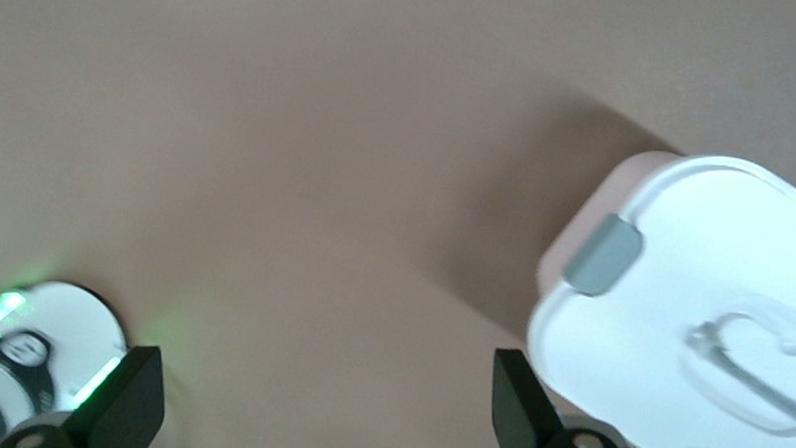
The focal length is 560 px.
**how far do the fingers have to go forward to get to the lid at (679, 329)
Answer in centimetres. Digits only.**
26.5

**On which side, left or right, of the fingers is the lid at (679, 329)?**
right

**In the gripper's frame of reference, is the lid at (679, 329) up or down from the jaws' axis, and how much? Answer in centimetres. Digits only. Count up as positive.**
-9.0

